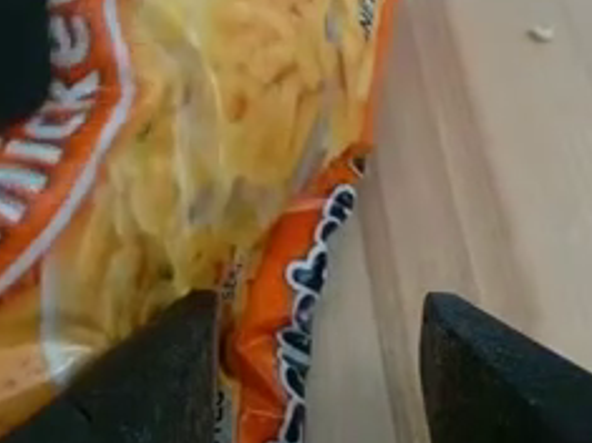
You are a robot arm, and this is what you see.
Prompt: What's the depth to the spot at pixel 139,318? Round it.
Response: 10 cm

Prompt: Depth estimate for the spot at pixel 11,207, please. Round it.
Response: 9 cm

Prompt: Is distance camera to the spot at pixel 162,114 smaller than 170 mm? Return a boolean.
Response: True

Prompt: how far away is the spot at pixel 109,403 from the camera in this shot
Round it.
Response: 7 cm

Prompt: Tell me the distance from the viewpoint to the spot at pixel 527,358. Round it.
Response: 9 cm

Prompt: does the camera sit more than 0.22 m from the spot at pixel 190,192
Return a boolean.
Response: False

